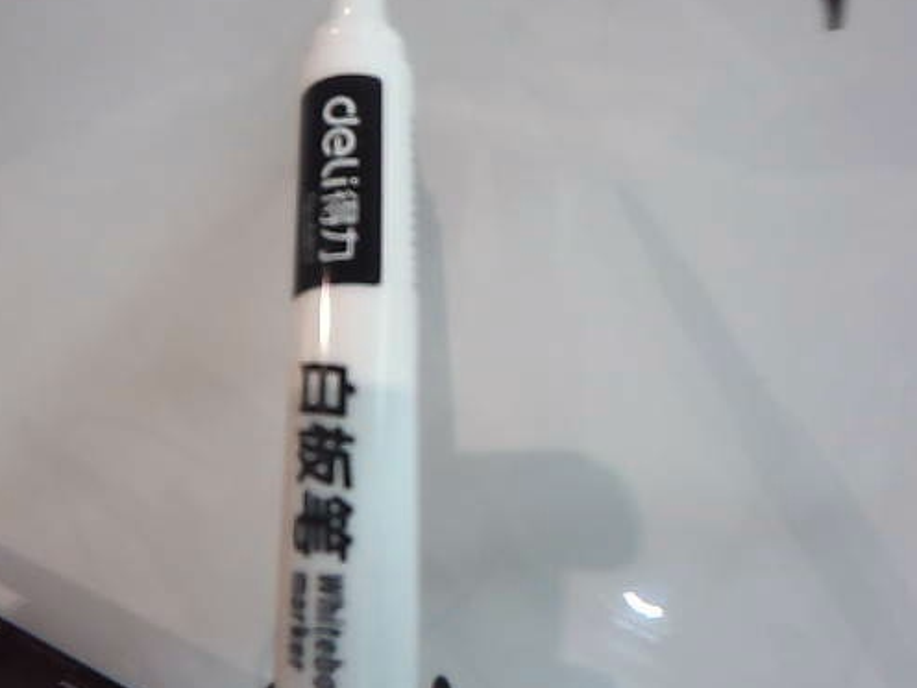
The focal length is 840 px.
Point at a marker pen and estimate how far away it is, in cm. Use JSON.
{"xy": [346, 644], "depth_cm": 8.3}
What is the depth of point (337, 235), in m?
0.096
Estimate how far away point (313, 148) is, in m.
0.100
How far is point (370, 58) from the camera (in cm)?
10.6
